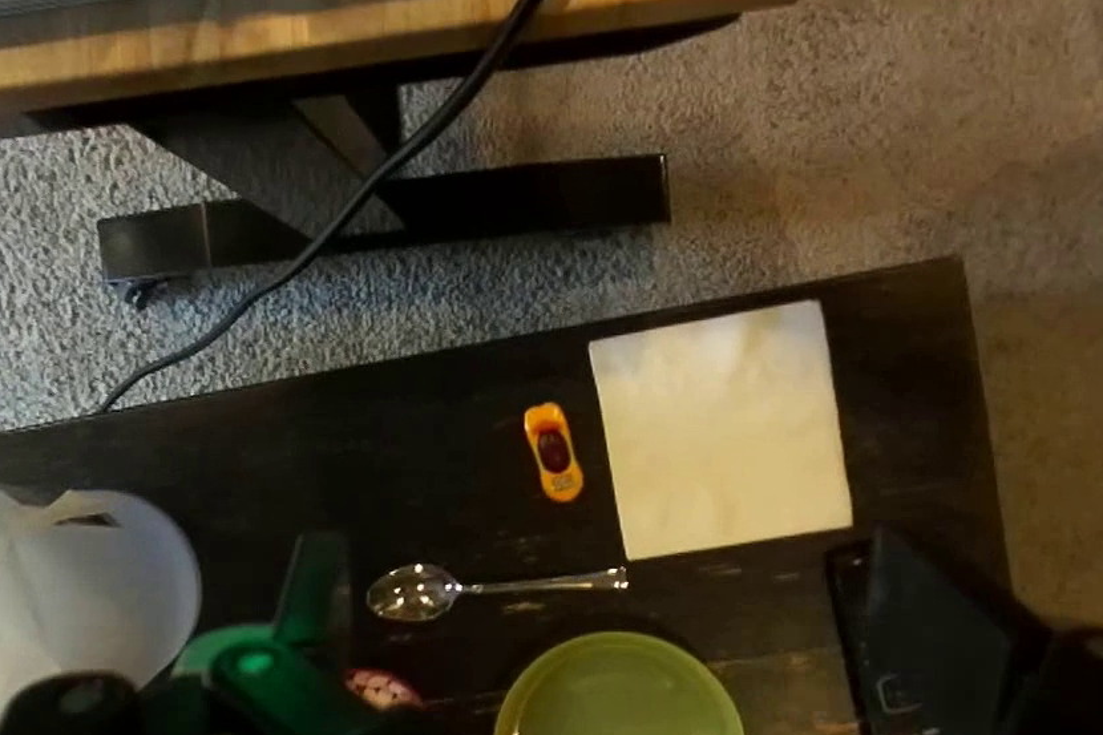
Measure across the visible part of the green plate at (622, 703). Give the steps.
Real size: about 17.3 cm
Edges: (497, 714), (731, 698)
Apparent size = sqrt((731 - 497)^2 + (714 - 698)^2) = 235 px
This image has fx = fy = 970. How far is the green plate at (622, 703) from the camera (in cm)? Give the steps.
Distance from the camera = focal length * real size / apparent size = 970 * 17.3 / 235 = 71.4 cm
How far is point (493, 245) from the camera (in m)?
1.157
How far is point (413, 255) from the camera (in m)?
1.178
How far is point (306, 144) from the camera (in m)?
0.664
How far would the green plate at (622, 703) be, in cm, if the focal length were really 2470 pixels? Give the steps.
Distance from the camera = focal length * real size / apparent size = 2470 * 17.3 / 235 = 181.8 cm
